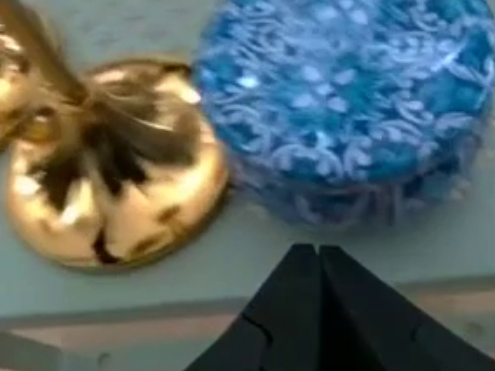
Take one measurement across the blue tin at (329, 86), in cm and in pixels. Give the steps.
Real span ≈ 5.6 cm
Endpoints: (197, 86), (494, 86)
Apparent span = 494 − 197 = 297 px
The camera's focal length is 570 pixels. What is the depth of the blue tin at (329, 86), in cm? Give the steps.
Depth = focal length × real span ÷ apparent span = 570 × 5.6 ÷ 297 = 10.7 cm
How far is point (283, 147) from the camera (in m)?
0.10
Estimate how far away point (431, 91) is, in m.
0.10
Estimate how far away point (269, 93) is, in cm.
11.0
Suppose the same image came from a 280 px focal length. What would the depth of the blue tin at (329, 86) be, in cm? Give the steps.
Depth = focal length × real span ÷ apparent span = 280 × 5.6 ÷ 297 = 5.3 cm
